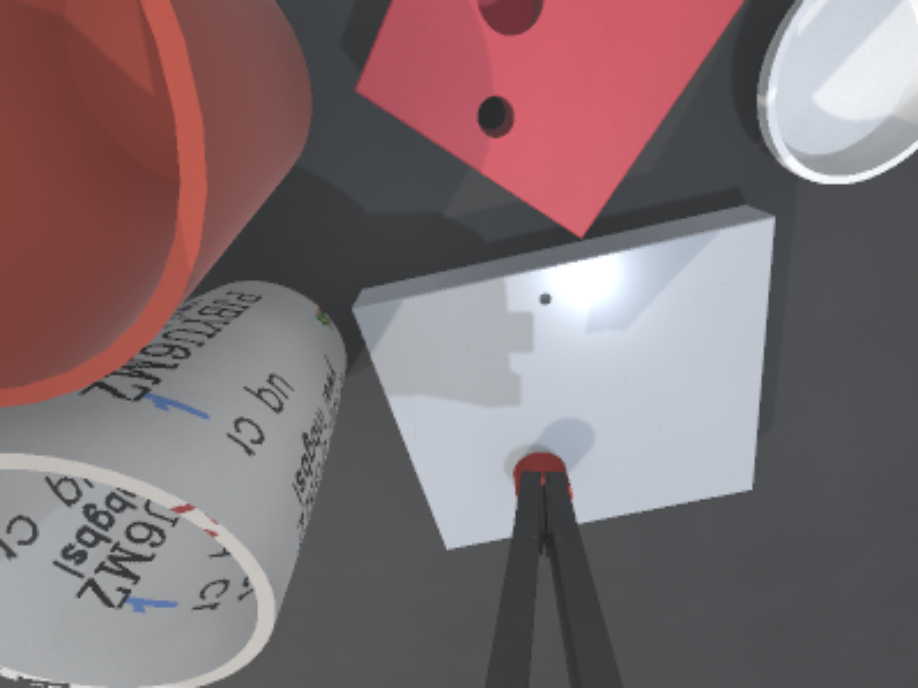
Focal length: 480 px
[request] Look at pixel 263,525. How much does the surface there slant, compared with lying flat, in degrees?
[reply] Around 89°
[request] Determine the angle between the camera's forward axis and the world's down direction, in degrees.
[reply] Around 27°
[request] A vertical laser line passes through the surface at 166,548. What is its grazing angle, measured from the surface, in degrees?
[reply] Around 3°
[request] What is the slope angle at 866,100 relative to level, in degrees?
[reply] Around 0°
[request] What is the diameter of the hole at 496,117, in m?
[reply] Around 0.009 m
